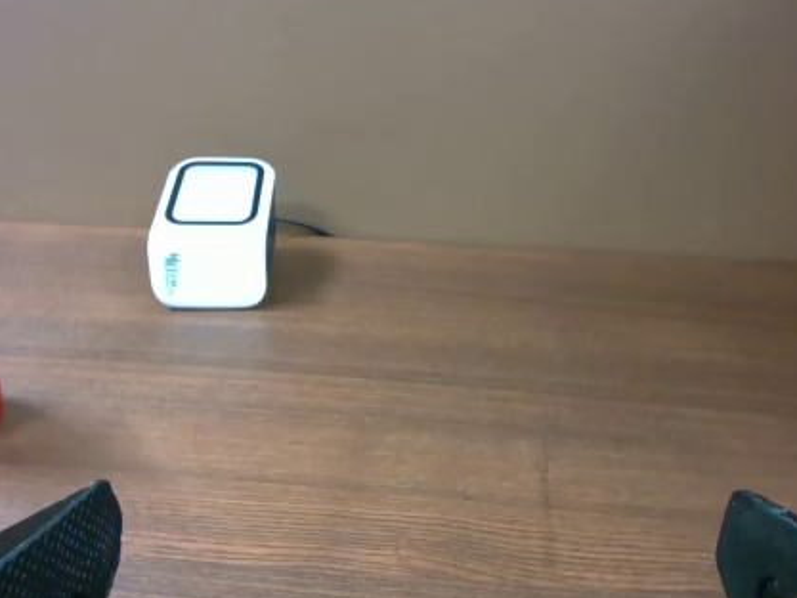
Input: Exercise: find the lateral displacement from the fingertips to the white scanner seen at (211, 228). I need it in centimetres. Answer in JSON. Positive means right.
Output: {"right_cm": -16.5}
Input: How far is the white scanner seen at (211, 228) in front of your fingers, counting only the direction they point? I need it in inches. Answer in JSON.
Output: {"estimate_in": 15.1}
